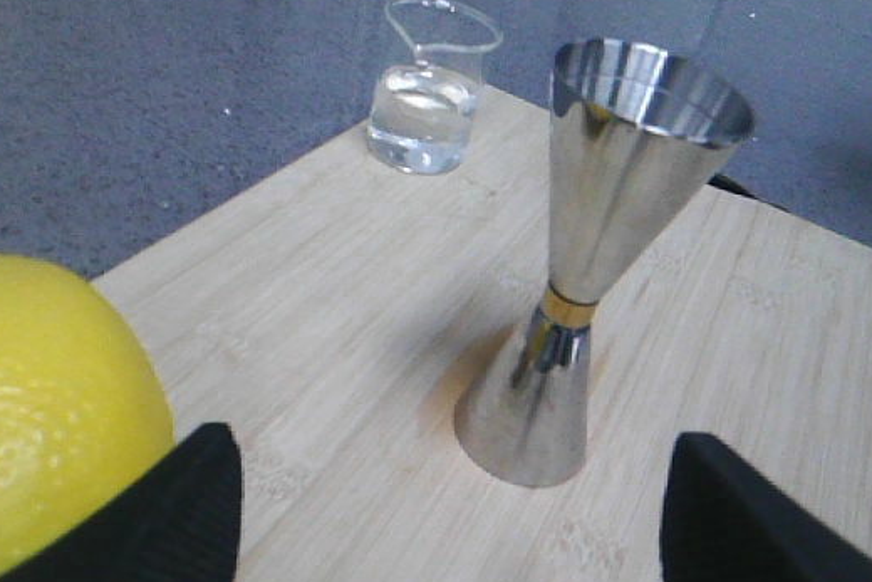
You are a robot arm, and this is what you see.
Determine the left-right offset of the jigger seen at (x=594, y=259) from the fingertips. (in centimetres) right by 3.4cm
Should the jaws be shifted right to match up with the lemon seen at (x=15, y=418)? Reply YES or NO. NO
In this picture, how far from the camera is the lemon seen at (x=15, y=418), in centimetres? 15.0cm
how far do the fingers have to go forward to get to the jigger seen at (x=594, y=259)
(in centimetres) 8.9cm
